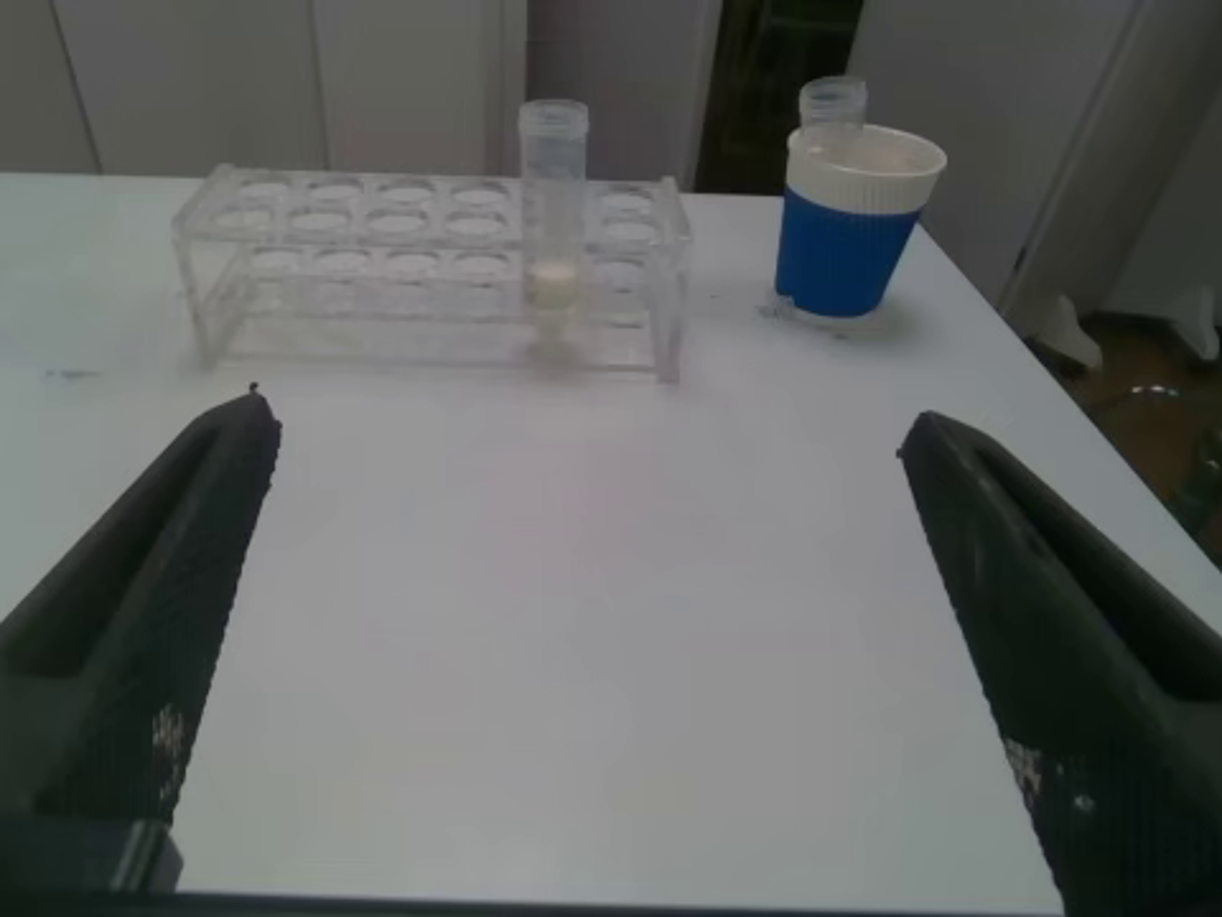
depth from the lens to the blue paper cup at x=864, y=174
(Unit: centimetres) Approx. 39.3 cm.
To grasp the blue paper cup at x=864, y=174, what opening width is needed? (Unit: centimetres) Approx. 6.1 cm.
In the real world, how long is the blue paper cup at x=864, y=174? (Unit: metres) Approx. 0.101 m.
